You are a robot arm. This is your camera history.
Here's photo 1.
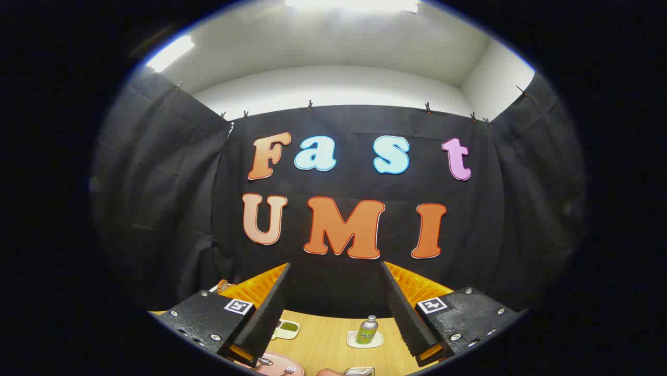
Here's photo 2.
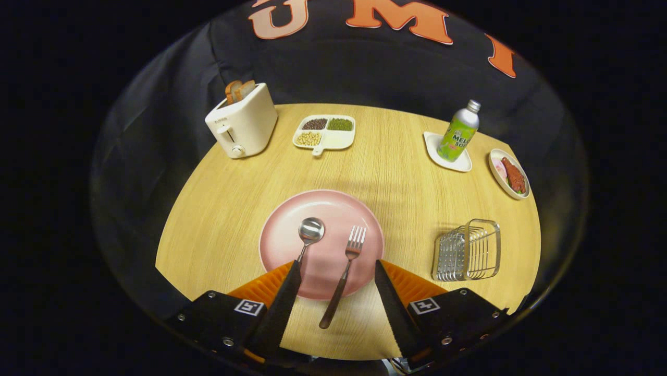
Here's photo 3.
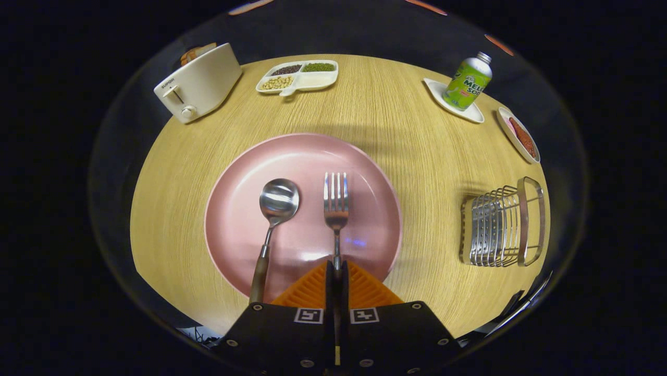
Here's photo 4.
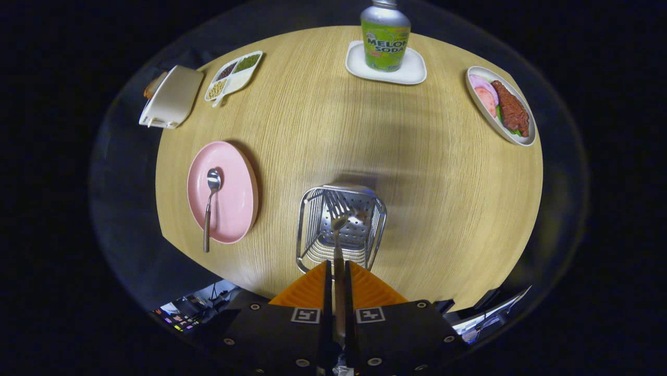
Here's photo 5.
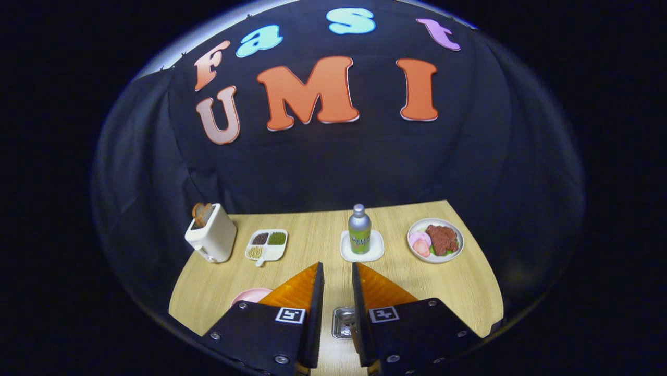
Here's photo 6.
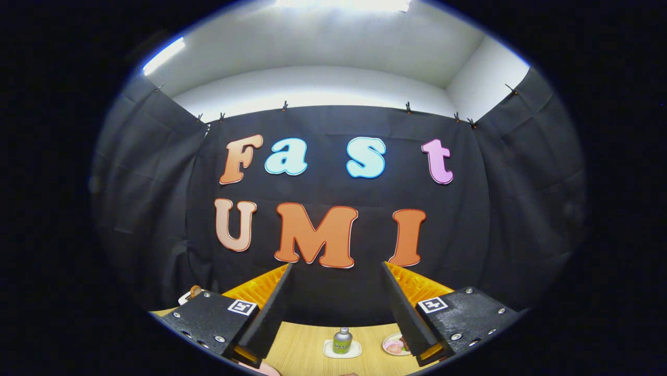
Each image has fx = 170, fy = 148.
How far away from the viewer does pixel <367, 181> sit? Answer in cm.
Along the camera's viewing axis, pixel <367, 181> is 75.2 centimeters out.
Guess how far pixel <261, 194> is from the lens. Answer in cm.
In this image, the depth of pixel <261, 194> is roughly 77.2 centimeters.
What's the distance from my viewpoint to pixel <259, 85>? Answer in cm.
The z-distance from the camera to pixel <259, 85> is 123.8 centimeters.
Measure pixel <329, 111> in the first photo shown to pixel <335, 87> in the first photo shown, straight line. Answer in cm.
The Euclidean distance from pixel <329, 111> in the first photo shown to pixel <335, 87> in the first photo shown measures 54.0 centimeters.
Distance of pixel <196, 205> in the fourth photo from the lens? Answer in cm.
The depth of pixel <196, 205> in the fourth photo is 28.0 centimeters.
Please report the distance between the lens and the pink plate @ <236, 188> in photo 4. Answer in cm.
In camera coordinates, the pink plate @ <236, 188> in photo 4 has a depth of 26.3 centimeters.
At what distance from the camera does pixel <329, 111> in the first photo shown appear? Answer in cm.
The depth of pixel <329, 111> in the first photo shown is 92.1 centimeters.
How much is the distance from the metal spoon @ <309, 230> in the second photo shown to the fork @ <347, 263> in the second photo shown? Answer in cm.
In the real scene, the metal spoon @ <309, 230> in the second photo shown and the fork @ <347, 263> in the second photo shown are separated by 8.9 centimeters, point to point.
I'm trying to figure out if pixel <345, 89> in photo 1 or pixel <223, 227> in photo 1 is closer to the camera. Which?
Weighing pixel <345, 89> in photo 1 against pixel <223, 227> in photo 1 for camera distance, the nearer is pixel <223, 227> in photo 1.
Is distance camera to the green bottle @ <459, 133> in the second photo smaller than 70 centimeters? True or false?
true
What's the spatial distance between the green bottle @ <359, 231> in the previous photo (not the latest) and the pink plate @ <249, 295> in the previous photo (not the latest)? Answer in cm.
Measured in 3D, the distance from the green bottle @ <359, 231> in the previous photo (not the latest) to the pink plate @ <249, 295> in the previous photo (not the latest) is 38.1 centimeters.
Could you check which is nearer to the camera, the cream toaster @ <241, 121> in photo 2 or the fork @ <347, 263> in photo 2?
Checking the cream toaster @ <241, 121> in photo 2 against the fork @ <347, 263> in photo 2, the one with less depth is the fork.
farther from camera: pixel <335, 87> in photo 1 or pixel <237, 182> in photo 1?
Of the two, pixel <335, 87> in photo 1 and pixel <237, 182> in photo 1, the farther is pixel <335, 87> in photo 1.
